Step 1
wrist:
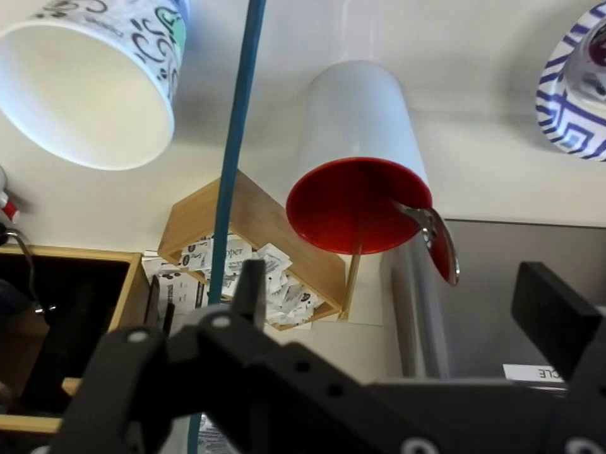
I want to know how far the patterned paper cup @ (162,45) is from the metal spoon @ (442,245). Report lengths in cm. 18.4 cm.
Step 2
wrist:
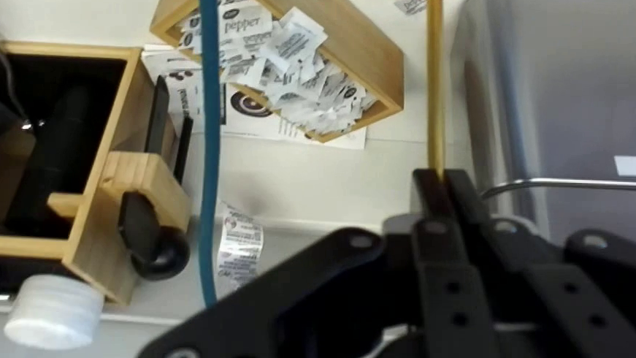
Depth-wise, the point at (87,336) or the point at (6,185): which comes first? The point at (87,336).
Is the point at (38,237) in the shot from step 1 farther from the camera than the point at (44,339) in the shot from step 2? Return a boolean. True
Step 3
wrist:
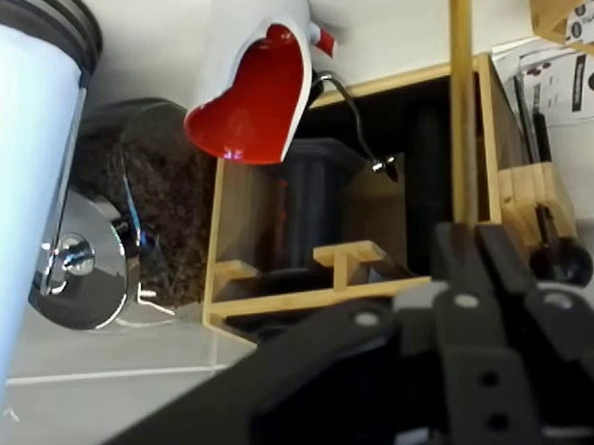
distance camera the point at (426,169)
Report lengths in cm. 58.9 cm.
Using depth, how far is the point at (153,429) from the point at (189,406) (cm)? 0.6 cm.
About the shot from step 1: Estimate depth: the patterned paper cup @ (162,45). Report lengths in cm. 23.9 cm.
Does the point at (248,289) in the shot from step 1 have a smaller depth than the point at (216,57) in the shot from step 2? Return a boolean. True
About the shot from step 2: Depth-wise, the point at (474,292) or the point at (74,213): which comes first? The point at (474,292).
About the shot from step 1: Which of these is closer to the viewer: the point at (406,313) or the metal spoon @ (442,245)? The metal spoon @ (442,245).
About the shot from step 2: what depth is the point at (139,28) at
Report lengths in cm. 45.2 cm.
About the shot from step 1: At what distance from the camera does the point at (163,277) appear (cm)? 52.3 cm.
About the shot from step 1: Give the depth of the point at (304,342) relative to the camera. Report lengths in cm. 61.3 cm.
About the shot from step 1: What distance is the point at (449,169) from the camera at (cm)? 40.1 cm.
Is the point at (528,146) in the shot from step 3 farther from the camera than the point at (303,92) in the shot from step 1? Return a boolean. True
